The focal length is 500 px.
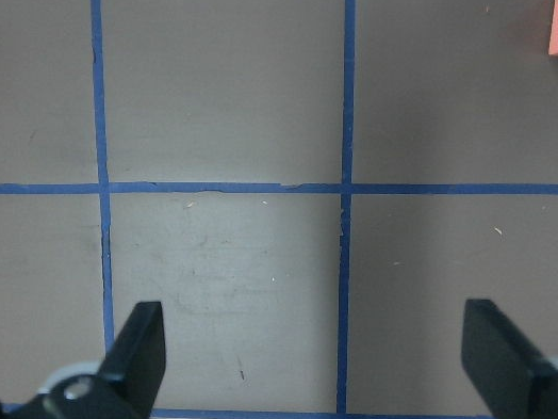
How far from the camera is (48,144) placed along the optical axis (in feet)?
1.606

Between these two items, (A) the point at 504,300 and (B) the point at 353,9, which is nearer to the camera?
(B) the point at 353,9

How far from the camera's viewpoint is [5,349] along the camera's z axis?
52.8 centimetres

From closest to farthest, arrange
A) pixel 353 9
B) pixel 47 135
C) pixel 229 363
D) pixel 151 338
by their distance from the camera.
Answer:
pixel 151 338
pixel 353 9
pixel 47 135
pixel 229 363

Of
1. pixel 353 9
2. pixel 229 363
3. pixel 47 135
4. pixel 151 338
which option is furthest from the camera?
pixel 229 363

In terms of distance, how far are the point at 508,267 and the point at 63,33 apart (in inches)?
19.19

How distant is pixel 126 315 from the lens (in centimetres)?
51.6

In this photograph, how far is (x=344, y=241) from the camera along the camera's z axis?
49.4 centimetres

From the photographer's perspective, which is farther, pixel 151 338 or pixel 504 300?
pixel 504 300

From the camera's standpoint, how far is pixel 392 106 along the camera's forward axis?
470mm

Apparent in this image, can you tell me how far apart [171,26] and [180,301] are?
0.271 metres

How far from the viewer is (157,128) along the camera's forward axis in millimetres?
483

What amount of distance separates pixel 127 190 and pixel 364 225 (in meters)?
0.237

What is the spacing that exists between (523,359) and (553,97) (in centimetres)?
42.8

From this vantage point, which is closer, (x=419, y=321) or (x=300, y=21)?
(x=300, y=21)

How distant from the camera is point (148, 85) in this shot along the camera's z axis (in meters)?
0.476

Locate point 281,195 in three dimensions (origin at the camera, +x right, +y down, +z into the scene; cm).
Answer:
(0.3, -1.4, 48.9)

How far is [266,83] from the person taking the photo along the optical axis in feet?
1.545

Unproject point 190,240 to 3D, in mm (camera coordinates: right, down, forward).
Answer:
(-89, 31, 500)

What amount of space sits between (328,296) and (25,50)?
38.3cm

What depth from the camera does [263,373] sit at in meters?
0.520

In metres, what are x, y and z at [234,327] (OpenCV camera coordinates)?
(-0.045, 0.120, 0.513)

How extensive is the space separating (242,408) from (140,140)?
295 mm
